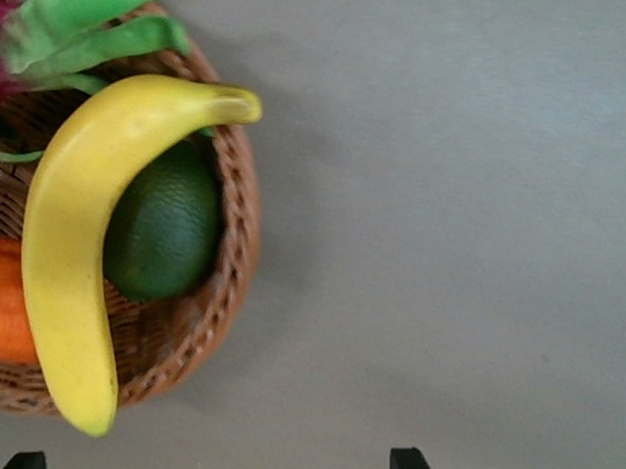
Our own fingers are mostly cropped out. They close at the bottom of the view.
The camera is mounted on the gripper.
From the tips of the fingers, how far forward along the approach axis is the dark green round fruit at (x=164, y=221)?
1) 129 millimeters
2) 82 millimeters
1)
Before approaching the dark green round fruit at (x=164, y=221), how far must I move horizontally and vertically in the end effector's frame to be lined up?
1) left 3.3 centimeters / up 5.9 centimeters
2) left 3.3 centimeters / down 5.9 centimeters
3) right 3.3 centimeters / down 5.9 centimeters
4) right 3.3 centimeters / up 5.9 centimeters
1)
